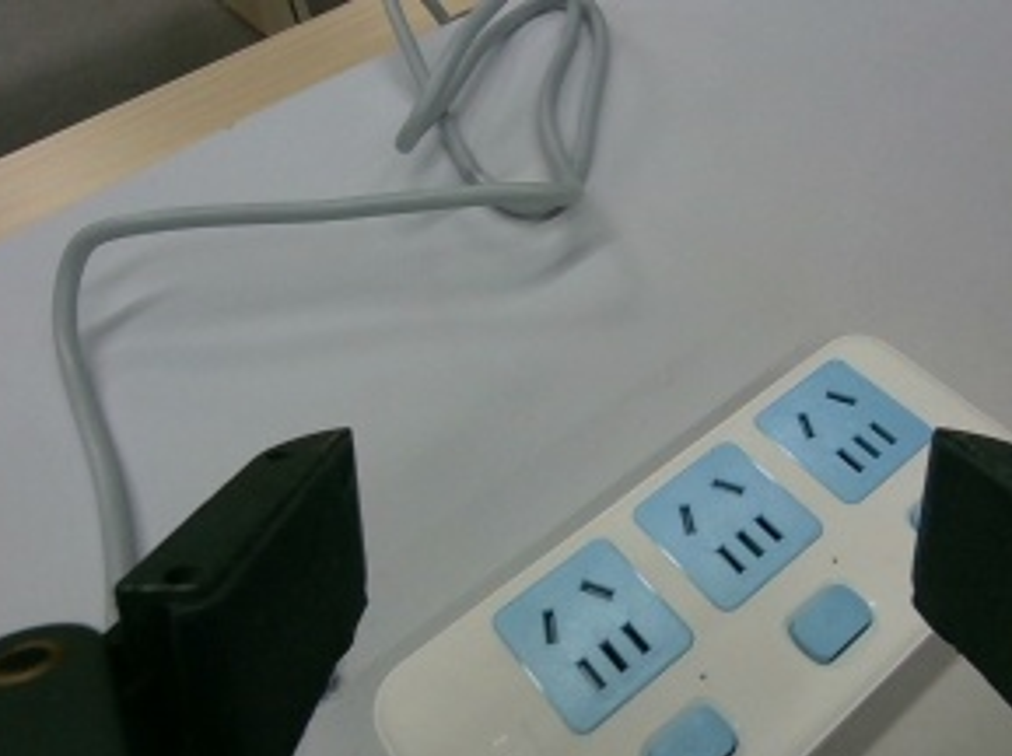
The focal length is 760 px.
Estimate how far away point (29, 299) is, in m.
0.29
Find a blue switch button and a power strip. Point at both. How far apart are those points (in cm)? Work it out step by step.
Blue switch button: at (691, 743), depth ≈ 15.8 cm
Power strip: at (611, 708), depth ≈ 16.3 cm
Difference across the image ≈ 1.7 cm
Depth difference = 16.3 − 15.8 = 0.5 cm
Straight-line distance = √(difference across the image² + depth difference²) = √(1.7² + 0.5²) = 1.8 cm
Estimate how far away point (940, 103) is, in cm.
32.9
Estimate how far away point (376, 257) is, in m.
0.29
